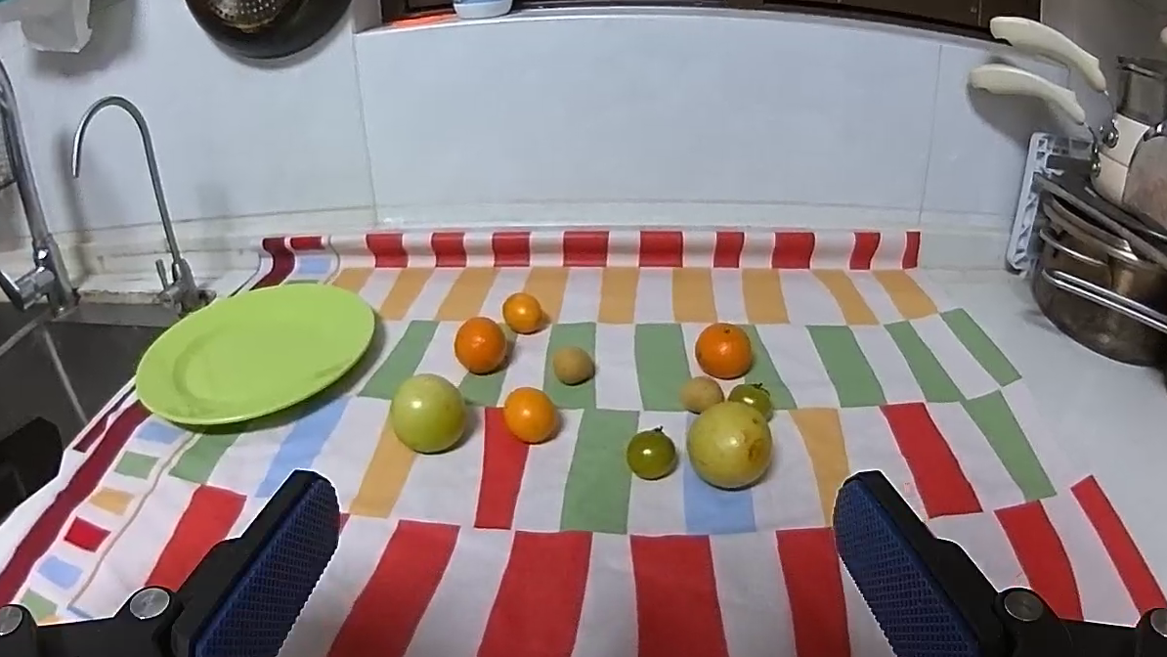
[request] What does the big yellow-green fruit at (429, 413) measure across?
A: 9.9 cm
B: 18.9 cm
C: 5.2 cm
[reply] C
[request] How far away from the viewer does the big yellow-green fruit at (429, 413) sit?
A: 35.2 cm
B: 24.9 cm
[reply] A
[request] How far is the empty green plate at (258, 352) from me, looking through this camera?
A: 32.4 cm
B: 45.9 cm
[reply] B
